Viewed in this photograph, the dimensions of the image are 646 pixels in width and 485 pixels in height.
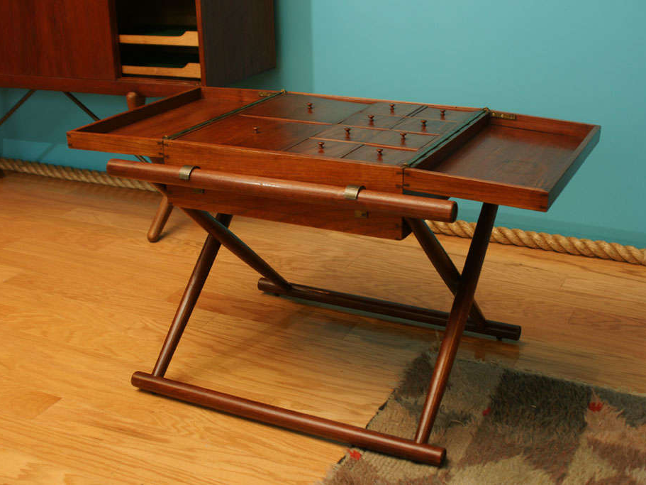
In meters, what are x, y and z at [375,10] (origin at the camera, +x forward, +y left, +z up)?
(2.66, -0.19, 0.83)

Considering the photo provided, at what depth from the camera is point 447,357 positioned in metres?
1.61

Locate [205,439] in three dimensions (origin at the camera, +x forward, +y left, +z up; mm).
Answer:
(1699, 269, -454)

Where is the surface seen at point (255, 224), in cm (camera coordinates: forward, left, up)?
(295, 27, 7)

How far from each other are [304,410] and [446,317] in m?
0.54

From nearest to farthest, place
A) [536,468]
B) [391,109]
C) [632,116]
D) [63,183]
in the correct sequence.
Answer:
1. [536,468]
2. [391,109]
3. [632,116]
4. [63,183]

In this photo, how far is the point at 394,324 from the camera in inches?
85.9

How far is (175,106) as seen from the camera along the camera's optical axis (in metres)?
1.99

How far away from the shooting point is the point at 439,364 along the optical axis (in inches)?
63.4

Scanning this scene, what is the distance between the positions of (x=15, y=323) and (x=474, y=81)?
1.71 meters

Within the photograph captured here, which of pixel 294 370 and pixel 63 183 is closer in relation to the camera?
pixel 294 370

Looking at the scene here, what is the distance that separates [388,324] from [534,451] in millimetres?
664

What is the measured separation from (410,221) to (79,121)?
7.90 feet

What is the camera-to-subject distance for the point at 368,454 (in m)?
1.63

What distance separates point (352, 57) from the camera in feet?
9.06

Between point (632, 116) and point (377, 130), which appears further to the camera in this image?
point (632, 116)

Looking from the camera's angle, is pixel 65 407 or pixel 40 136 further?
pixel 40 136

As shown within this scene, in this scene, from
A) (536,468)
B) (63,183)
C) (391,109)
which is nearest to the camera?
(536,468)

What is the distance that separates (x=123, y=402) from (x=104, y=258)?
933mm

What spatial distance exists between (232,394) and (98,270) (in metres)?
0.94

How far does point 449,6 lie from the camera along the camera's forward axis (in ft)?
8.37

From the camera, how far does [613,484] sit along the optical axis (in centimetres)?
151

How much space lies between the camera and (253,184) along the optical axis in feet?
4.97
